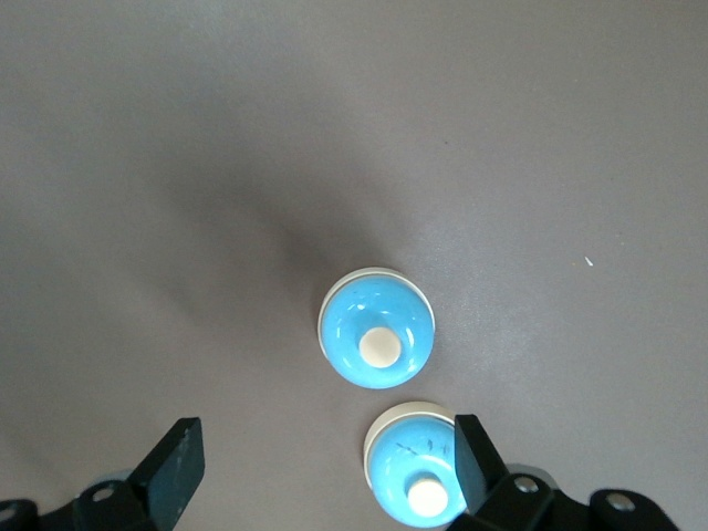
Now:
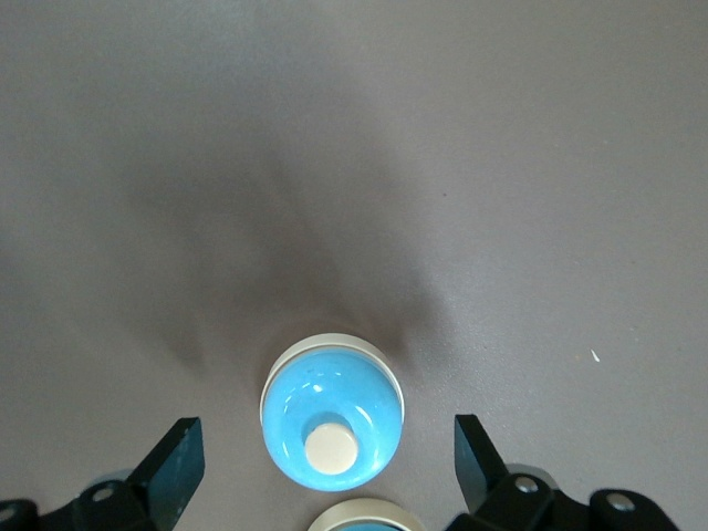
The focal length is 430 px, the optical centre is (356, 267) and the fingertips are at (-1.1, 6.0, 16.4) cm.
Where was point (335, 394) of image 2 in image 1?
[376, 308]
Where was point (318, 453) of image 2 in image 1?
[370, 351]
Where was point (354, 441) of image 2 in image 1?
[397, 339]
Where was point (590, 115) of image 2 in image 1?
[560, 60]
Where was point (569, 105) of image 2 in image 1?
[541, 54]
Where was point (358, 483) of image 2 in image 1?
[405, 379]
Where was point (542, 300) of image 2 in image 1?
[538, 220]
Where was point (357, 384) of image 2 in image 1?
[393, 298]
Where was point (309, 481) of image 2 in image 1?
[366, 380]
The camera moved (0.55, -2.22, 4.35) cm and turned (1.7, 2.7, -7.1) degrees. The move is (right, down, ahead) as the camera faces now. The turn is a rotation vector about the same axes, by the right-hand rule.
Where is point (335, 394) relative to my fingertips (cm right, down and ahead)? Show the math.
In image 1: (376, 308)
Lens distortion: small
Corrected for the turn = (376, 308) rotated by (-1.7, -2.7, 7.1) degrees = (350, 322)
Disparity in y = 322 − 394 = -72 px
Pixels from centre = 322 − 267 = 55 px
Depth = (focal length × move down − pixels from centre × move ahead) / disparity = (430 × (-2.22) − 55 × 4.35) / (-72) = (-954.6 − 239.25) / (-72) = -1193.85 / (-72) = 16.6 cm
Right of the camera = (x − centre x) × depth / focal length = (335 − 356) × 16.6 / 430 = -0.8 cm
Down from the camera = (y − centre y) × depth / focal length = (394 − 267) × 16.6 / 430 = 4.9 cm
From the fingertips = (right, down, depth) − fingertips = (-0.8, 4.9, 16.6) − (-1.1, 6.0, 16.4) = (0.3, -1.1, 0.2) cm
Between the fingers? maybe
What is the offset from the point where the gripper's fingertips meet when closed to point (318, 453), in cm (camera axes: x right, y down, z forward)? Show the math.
In image 1: (370, 351)
Lens distortion: small
Corrected for the turn = (370, 351) rotated by (-1.7, -2.7, 7.1) degrees = (338, 364)
Disparity in y = 364 − 453 = -89 px
Pixels from centre = 364 − 267 = 97 px
Depth = (focal length × move down − pixels from centre × move ahead) / disparity = (430 × (-2.22) − 97 × 4.35) / (-89) = (-954.6 − 421.95) / (-89) = -1376.55 / (-89) = 15.5 cm
Right of the camera = (x − centre x) × depth / focal length = (318 − 356) × 15.5 / 430 = -1.4 cm
Down from the camera = (y − centre y) × depth / focal length = (453 − 267) × 15.5 / 430 = 6.7 cm
From the fingertips = (right, down, depth) − fingertips = (-1.4, 6.7, 15.5) − (-1.1, 6.0, 16.4) = (-0.3, 0.7, -0.9) cm
Between the fingers? yes
